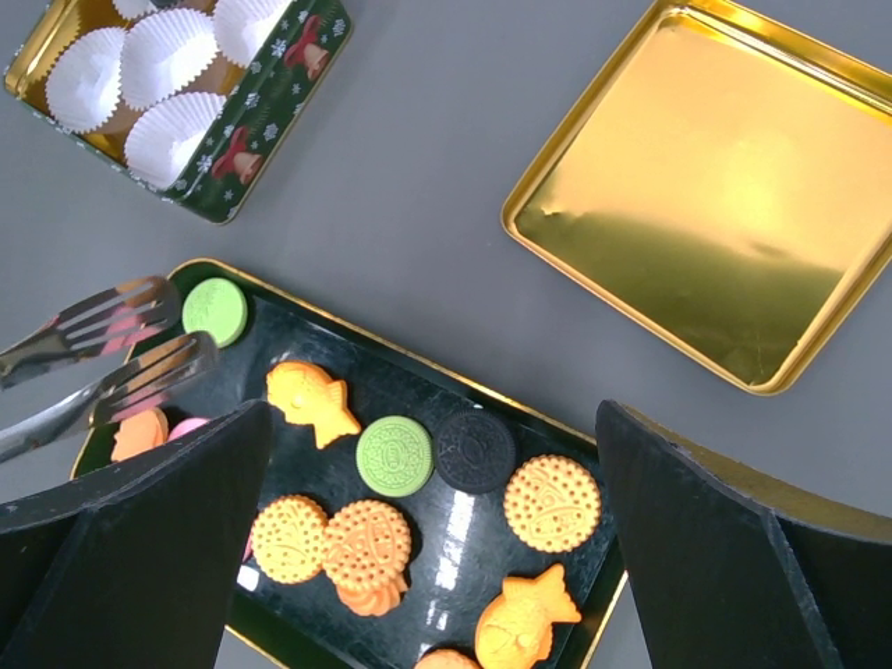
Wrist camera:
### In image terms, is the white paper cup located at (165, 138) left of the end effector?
Yep.

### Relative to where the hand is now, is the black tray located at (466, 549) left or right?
Right.

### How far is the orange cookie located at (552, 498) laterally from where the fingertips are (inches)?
Right: 2 in.

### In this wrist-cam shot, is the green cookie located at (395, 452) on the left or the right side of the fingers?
Left.

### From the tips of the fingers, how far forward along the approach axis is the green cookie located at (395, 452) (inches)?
3 in.

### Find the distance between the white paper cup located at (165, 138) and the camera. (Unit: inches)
14 in.

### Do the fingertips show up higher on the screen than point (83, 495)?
Yep.

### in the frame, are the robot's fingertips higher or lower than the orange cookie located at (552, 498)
Higher.

